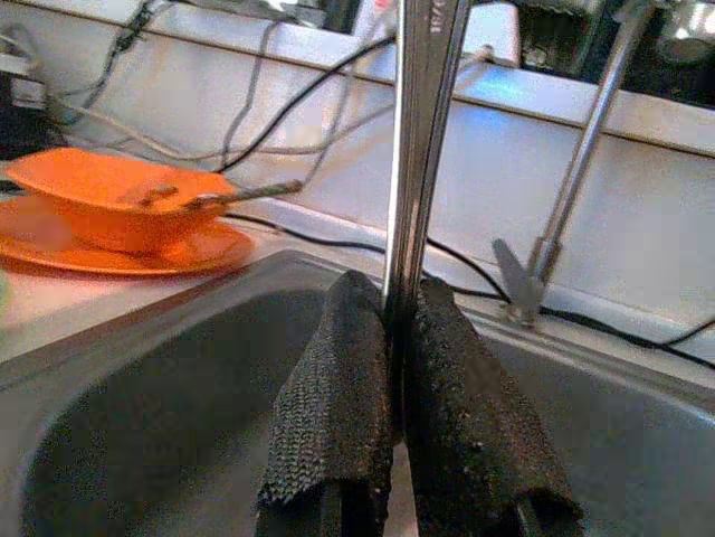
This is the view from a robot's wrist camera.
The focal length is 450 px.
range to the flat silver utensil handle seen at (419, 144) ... 0.08 meters.
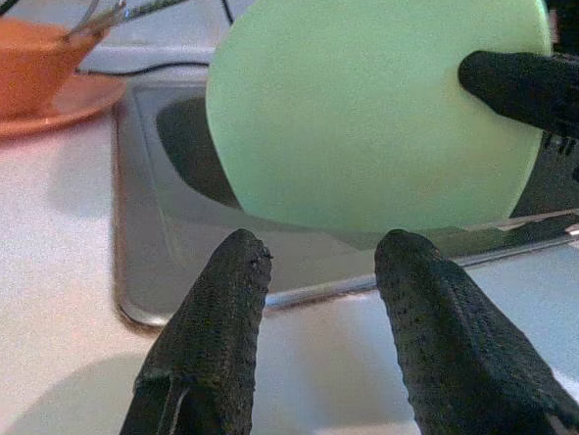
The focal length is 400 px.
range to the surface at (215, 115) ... 0.30 meters.
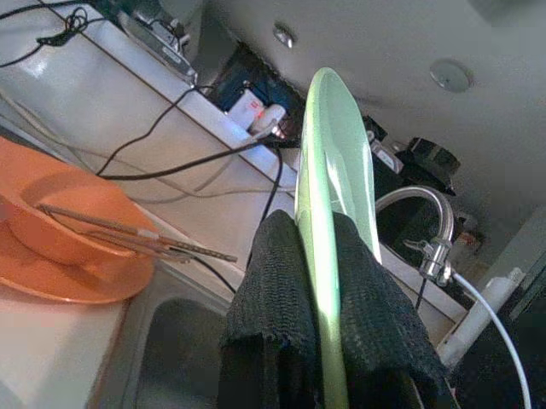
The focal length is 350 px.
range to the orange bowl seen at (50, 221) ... 0.28 meters.
